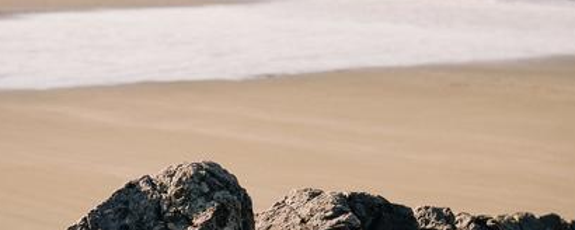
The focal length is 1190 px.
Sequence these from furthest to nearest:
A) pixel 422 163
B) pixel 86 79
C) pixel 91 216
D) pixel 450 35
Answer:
pixel 450 35, pixel 86 79, pixel 422 163, pixel 91 216

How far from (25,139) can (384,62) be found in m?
7.50

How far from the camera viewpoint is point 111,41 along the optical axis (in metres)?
21.0

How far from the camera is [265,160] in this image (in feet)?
41.3

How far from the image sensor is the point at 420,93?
16.6 m

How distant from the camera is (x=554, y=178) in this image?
1223 cm

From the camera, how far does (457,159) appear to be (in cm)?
1290

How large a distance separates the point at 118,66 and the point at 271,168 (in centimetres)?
662

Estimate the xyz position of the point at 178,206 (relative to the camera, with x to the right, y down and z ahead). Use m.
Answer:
(-0.49, 0.41, 5.37)

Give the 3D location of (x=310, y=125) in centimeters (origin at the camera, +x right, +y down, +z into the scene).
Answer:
(28, 13, 1431)

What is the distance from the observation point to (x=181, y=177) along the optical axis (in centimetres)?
550

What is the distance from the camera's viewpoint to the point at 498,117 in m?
15.0

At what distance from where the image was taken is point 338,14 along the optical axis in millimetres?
25887

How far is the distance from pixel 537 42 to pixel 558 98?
5.82m

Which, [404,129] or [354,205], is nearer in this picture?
[354,205]

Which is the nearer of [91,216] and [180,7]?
[91,216]

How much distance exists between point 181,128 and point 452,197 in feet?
12.6

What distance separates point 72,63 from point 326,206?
522 inches

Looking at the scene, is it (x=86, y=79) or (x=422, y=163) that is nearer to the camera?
(x=422, y=163)

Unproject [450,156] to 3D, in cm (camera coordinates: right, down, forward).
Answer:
(179, 45, 1303)

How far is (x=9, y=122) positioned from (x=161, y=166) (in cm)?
257

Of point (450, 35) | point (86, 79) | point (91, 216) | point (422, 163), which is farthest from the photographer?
point (450, 35)

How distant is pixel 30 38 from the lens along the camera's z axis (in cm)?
2111
